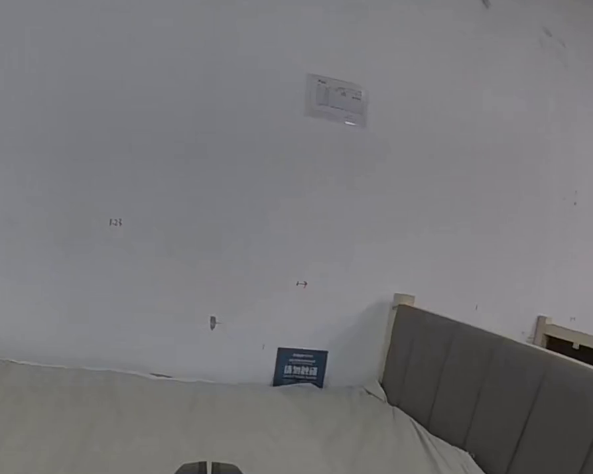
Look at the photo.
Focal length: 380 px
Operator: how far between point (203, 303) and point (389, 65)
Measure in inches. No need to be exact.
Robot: Approximately 43 inches.
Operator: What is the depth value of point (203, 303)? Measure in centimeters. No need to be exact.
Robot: Around 114 centimeters.
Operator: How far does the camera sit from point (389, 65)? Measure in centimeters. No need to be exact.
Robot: Estimated at 135 centimeters.
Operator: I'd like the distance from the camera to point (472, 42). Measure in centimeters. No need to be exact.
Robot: The depth is 147 centimeters.
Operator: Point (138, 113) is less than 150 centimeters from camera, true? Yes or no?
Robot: Yes
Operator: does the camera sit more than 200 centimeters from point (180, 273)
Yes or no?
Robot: No
